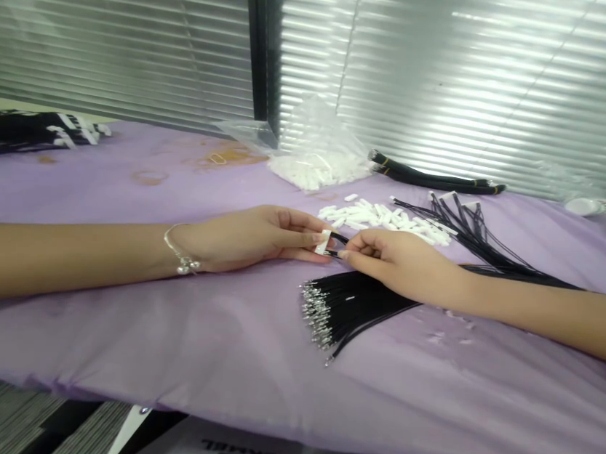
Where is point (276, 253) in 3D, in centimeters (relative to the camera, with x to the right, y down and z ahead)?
(-2.4, 3.5, 23.0)

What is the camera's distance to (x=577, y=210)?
404 mm

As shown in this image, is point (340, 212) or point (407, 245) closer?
point (407, 245)

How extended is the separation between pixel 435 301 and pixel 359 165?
1.404ft

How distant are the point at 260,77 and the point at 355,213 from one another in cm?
46.1

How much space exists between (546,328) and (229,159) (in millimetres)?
562

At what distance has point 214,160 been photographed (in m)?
0.485

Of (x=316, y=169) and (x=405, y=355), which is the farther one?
(x=316, y=169)

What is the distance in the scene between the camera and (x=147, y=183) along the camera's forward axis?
0.358m

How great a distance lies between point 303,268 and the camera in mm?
219

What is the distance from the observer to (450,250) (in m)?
0.264

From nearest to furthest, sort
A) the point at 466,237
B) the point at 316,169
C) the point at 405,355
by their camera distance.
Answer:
the point at 405,355
the point at 466,237
the point at 316,169

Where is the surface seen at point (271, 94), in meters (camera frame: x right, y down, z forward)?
(-0.064, -0.391, 0.550)

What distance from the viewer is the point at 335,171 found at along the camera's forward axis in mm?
445

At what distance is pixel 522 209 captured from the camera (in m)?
0.407

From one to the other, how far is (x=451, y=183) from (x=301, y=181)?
34.3cm

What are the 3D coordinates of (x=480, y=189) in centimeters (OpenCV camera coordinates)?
(41.1, -11.6, 47.5)

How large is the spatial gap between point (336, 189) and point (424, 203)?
0.165 m

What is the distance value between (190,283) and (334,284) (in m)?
0.116

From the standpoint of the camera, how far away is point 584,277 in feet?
0.724

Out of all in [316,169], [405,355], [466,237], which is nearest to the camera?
[405,355]

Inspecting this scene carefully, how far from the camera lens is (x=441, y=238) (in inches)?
11.09

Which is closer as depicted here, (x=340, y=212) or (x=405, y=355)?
(x=405, y=355)
